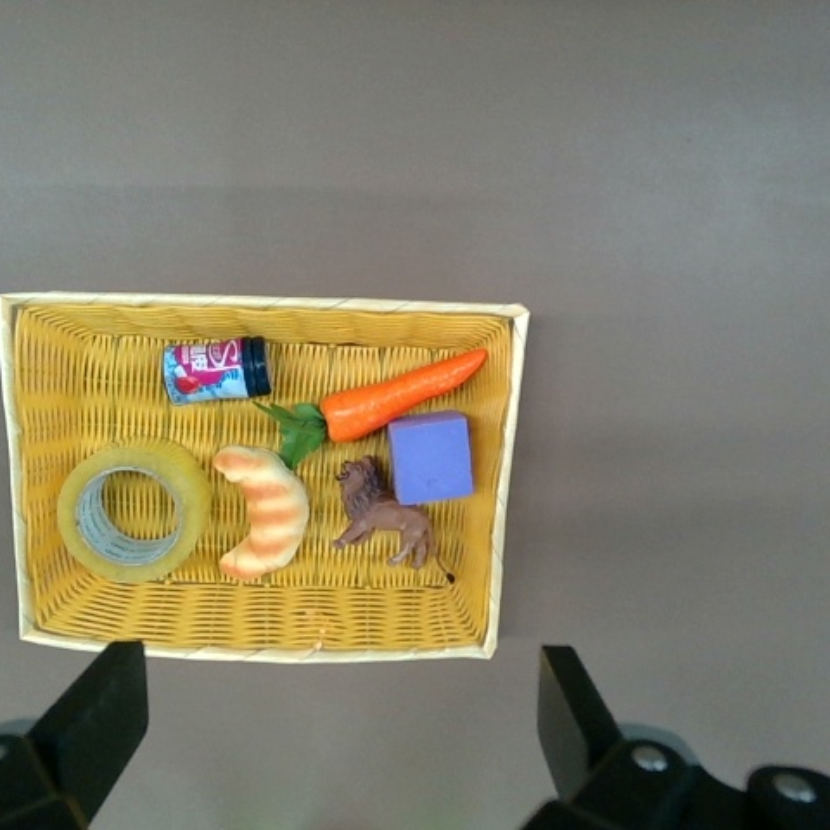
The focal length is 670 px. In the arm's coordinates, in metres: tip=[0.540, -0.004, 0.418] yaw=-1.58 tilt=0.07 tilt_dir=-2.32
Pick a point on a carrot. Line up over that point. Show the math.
Carrot: at (351, 414)
Going straight down, the gripper lands at: (349, 416)
Offset right in the image ≈ 0.002 m
Offset up in the image ≈ 0.002 m
Image right, in the arm's axes = (cos(yaw), sin(yaw)) = (cos(-1.58), sin(-1.58)) = (-0.009, -1.000)
Image up, in the arm's axes = (-sin(yaw), cos(yaw)) = (1.000, -0.009)
Move = offset right × image right + offset up × image up = 0.002 × (-0.009, -1.000) + 0.002 × (1.000, -0.009) = (0.002, -0.002) m
Target = tip + move = (0.540, -0.004) + (0.002, -0.002) = (0.542, -0.006) m
Distance to move = √(0.002² + (-0.002)²) = 0.003 m
Already lined up (within 0.02 m)? 0.003 < 0.02, so yes
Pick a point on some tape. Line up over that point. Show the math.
Tape: at (114, 554)
Going straight down, the gripper lands at: (349, 416)
Offset right in the image ≈ -0.193 m
Offset up in the image ≈ -0.110 m
Image right, in the arm's axes = (cos(yaw), sin(yaw)) = (cos(-1.58), sin(-1.58)) = (-0.009, -1.000)
Image up, in the arm's axes = (-sin(yaw), cos(yaw)) = (1.000, -0.009)
Move = offset right × image right + offset up × image up = -0.193 × (-0.009, -1.000) + (-0.110) × (1.000, -0.009) = (-0.108, 0.194) m
Target = tip + move = (0.540, -0.004) + (-0.108, 0.194) = (0.432, 0.190) m
Distance to move = √((-0.108)² + 0.194²) = 0.222 m
Already lined up (within 0.02 m)? 0.222 ≥ 0.02, so no
